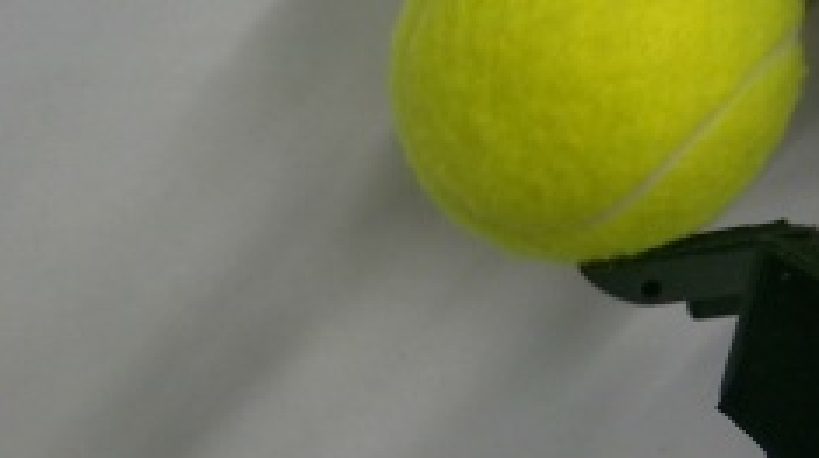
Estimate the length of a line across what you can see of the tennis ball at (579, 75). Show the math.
Actual size ≈ 6.3 cm
Edges: (393, 75), (799, 75)
Apparent size = 799 - 393 = 406 px
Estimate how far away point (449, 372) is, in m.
0.192
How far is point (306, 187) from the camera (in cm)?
18.2
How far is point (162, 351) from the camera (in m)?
0.183
